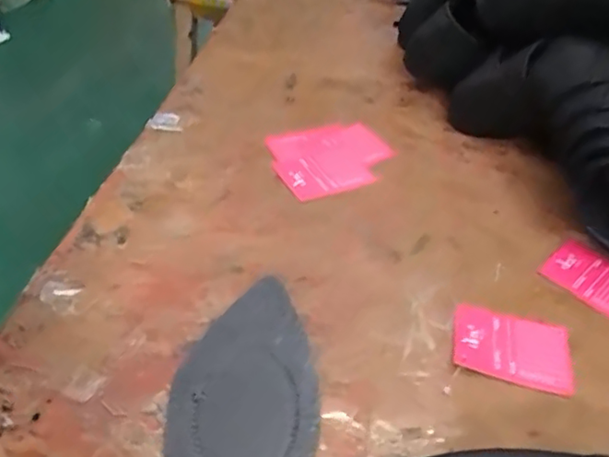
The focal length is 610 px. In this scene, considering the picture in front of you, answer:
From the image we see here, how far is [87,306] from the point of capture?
1.262 feet

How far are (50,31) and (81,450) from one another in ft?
7.811

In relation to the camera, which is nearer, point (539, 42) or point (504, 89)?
point (539, 42)

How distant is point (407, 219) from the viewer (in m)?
0.480

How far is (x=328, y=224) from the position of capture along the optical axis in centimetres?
46.5

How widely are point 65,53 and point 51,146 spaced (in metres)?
0.393

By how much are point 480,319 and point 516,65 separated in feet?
0.727

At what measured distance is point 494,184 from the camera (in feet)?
1.734

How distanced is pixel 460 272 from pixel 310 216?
12.1cm

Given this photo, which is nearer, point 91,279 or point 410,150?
point 91,279

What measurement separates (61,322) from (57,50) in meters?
2.254

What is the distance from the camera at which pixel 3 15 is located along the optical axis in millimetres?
2248

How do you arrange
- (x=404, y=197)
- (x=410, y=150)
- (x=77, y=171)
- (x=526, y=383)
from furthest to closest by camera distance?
(x=77, y=171), (x=410, y=150), (x=404, y=197), (x=526, y=383)

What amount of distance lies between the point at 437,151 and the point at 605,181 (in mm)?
146

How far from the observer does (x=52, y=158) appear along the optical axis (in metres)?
2.226

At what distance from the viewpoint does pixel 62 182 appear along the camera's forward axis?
2225mm

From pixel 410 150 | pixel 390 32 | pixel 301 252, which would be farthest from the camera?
pixel 390 32

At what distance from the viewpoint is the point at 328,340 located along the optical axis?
387 millimetres

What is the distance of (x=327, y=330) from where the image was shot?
393 mm

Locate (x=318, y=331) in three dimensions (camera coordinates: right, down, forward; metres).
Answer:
(0.009, 0.067, 0.392)

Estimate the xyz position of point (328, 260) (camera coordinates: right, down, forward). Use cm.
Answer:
(1.7, 2.3, 43.5)

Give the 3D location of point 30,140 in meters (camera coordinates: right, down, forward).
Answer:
(-1.005, -0.323, 2.215)

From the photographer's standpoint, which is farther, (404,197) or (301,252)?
(404,197)
